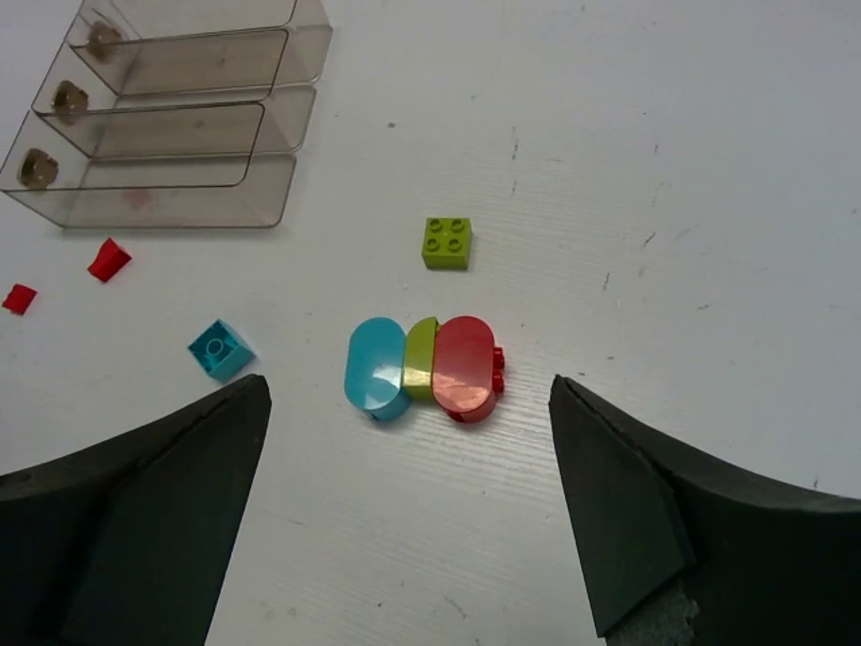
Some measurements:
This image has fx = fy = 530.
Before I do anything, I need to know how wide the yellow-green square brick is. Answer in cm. 3.4 cm.
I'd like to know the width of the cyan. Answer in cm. 3.8 cm.
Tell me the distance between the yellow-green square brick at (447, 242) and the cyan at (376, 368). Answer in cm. 10.4 cm.
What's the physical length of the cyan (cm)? 6.7 cm.
